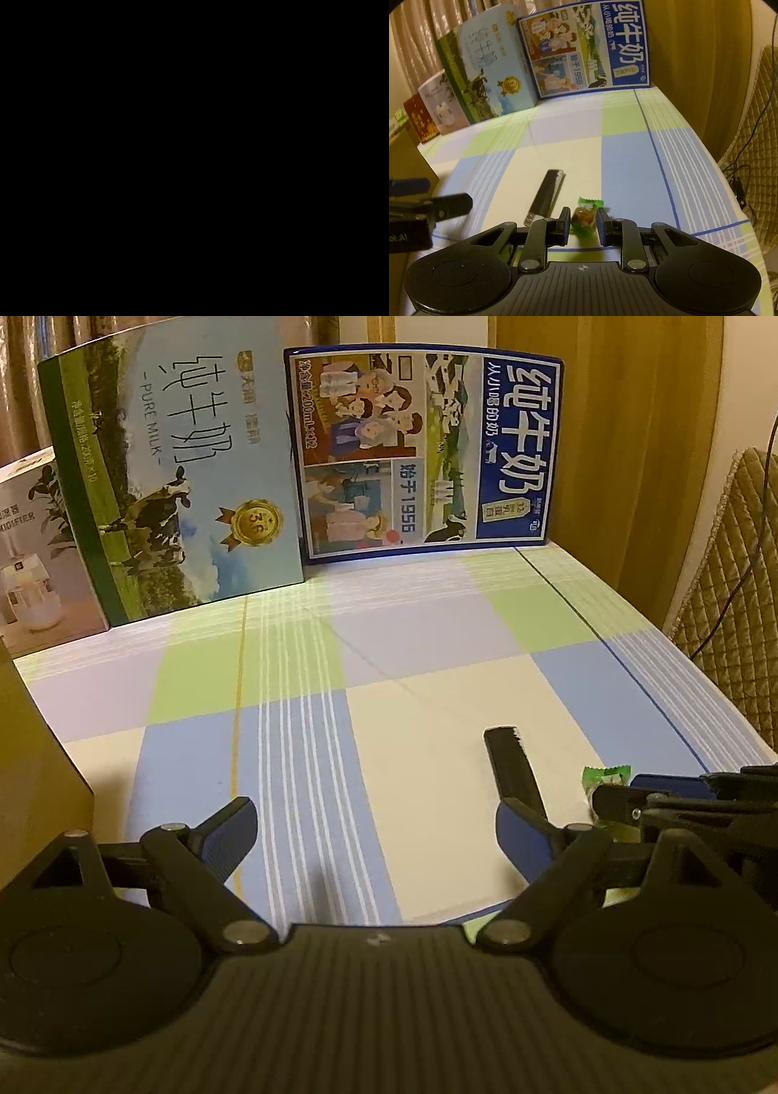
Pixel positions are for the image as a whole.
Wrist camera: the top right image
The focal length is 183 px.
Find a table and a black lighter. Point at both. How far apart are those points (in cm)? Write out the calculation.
Table: pixel (632, 155), depth ≈ 23.7 cm
Black lighter: pixel (545, 197), depth ≈ 20.5 cm
Difference across the image ≈ 11.9 cm
Depth difference = 23.7 - 20.5 = 3.2 cm
Total distance = sqrt(difference across the image^2 + depth difference^2) = sqrt(11.9^2 + 3.2^2) = 12.3 cm
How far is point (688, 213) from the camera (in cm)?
16.3
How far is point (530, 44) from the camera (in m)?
0.337
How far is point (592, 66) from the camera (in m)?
0.371
